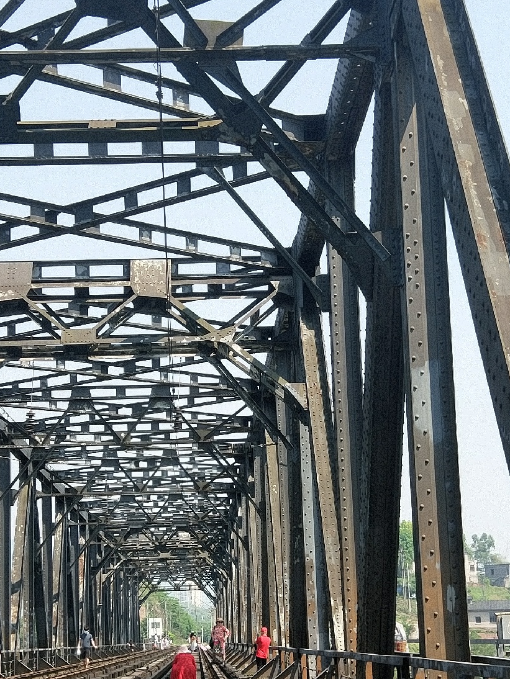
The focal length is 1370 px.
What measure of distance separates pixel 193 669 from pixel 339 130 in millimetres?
21232

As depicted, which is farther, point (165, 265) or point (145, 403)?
point (145, 403)

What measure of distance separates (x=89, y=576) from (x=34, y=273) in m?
44.7

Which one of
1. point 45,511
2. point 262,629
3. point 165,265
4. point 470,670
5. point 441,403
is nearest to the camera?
point 470,670

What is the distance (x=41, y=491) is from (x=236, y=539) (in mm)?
11144

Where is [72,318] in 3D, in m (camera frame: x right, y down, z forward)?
(-3.16, -0.35, 23.85)

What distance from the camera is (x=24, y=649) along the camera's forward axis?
38183 millimetres

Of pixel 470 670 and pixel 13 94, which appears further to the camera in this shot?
pixel 13 94

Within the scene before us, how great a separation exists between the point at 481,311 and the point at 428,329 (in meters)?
2.27

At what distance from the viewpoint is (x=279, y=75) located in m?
14.0

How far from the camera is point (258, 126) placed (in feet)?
44.2

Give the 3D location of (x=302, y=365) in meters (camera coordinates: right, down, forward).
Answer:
(0.78, 0.43, 22.78)

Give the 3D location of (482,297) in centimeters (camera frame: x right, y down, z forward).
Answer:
(122, -22, 740)

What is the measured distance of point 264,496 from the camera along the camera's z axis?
105 feet

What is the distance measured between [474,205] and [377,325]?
12.9 feet

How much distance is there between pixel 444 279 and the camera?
9751 mm

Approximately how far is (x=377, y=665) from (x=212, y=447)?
2426cm

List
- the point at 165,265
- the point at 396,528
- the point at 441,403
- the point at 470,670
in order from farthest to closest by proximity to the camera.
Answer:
the point at 165,265, the point at 396,528, the point at 441,403, the point at 470,670

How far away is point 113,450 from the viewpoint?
43.1 meters

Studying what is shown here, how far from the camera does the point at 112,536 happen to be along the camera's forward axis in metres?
68.1

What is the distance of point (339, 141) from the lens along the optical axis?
15778mm

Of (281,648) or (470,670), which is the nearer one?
(470,670)

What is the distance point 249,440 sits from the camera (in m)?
37.3
